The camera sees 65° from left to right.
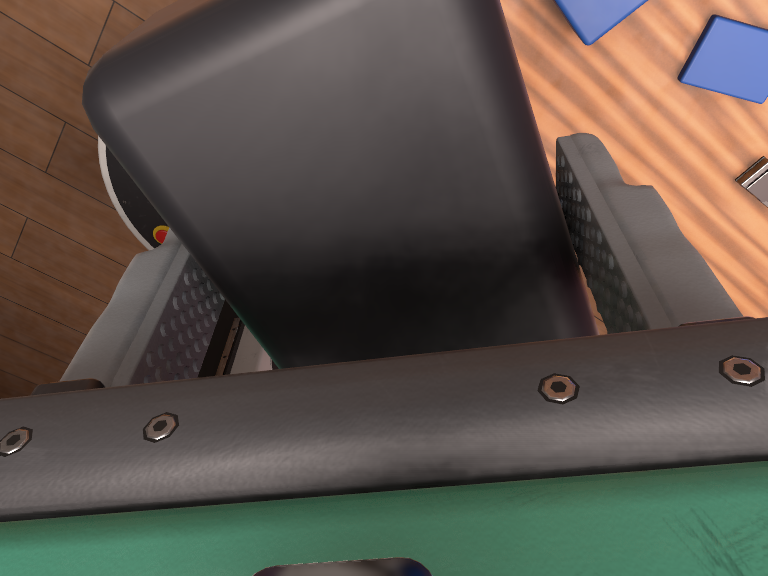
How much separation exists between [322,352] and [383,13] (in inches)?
3.07

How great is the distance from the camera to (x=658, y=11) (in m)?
0.544

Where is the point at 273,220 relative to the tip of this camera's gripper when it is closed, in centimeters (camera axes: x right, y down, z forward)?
(-2.4, 1.2, -4.1)

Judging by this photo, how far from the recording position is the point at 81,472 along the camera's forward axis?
0.074m

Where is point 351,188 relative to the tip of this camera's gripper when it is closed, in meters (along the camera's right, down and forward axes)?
(-0.008, 0.006, -0.046)

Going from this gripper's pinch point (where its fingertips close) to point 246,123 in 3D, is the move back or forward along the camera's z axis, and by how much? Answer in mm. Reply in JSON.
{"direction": "back", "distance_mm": 54}

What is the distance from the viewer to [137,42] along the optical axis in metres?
0.108

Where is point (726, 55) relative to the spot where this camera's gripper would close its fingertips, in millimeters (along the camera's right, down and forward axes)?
(316, -190, 392)

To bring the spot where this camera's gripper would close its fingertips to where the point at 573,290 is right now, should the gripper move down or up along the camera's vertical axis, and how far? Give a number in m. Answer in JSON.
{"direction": "down", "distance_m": 0.026}

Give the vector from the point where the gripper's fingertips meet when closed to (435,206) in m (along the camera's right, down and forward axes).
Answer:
(0.009, 0.009, -0.044)

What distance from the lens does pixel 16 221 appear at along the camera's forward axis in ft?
5.118

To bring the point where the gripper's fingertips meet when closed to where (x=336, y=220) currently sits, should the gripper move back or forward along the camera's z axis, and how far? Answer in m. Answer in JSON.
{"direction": "back", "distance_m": 0.042}

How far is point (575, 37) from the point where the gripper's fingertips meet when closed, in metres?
0.482

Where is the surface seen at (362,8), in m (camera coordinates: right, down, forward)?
(-0.003, -0.045, 0.096)

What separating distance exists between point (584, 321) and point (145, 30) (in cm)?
11.2

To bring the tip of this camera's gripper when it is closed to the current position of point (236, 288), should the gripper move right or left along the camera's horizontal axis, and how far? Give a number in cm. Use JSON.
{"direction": "left", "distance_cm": 3.4}

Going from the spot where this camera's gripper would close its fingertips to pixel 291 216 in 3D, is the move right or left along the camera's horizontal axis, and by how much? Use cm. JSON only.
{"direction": "left", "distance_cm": 2.0}

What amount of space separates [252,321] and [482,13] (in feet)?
0.269

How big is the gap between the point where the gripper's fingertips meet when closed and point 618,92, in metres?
0.514

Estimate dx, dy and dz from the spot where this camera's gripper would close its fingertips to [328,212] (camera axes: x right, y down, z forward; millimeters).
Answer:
(-13, 10, -43)
